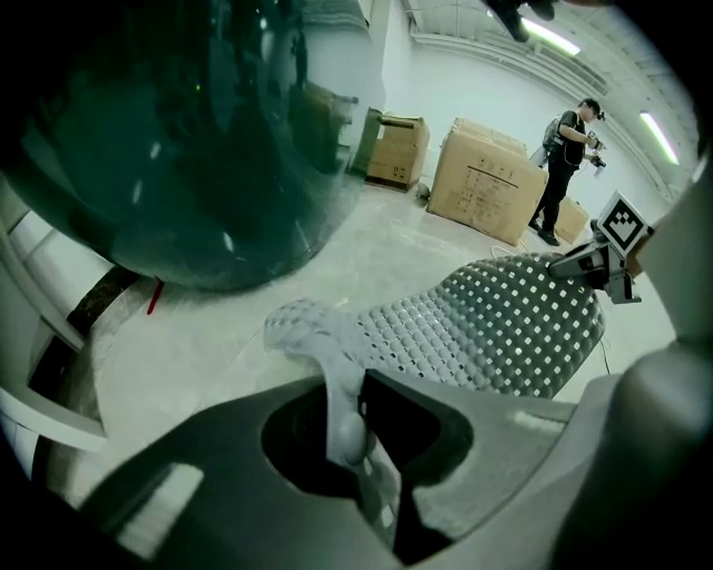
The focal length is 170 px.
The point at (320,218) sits 40.3 centimeters from the camera.
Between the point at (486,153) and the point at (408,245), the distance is 63.1 centimeters.
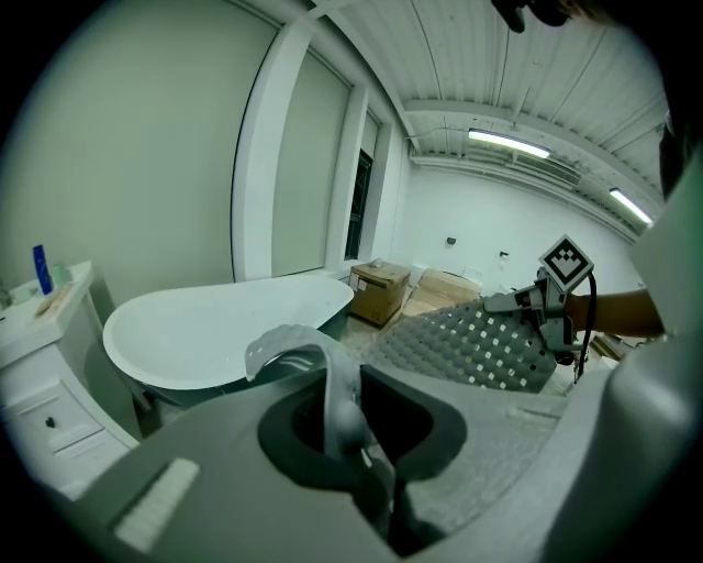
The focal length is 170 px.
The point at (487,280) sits 248.8 centimeters from the camera.
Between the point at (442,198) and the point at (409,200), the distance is 58.6 centimeters.
